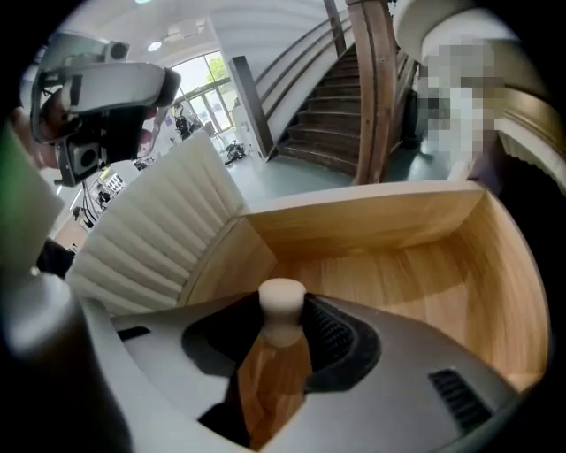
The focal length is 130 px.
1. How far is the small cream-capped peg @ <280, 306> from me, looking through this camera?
9.0 cm
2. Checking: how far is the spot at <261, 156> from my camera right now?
172.3 cm
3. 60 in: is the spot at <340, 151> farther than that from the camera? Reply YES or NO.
NO
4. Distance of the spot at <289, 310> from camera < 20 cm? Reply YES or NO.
YES
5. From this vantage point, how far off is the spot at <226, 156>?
209.4 cm
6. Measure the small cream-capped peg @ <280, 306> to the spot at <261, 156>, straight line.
197.9 cm
